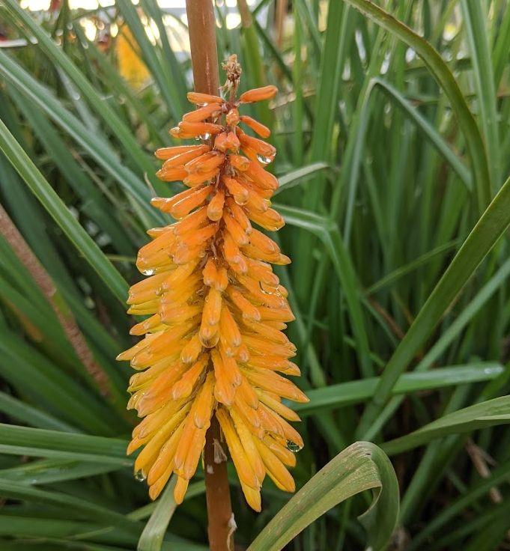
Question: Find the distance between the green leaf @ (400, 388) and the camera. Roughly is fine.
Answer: Roughly 44 centimeters.

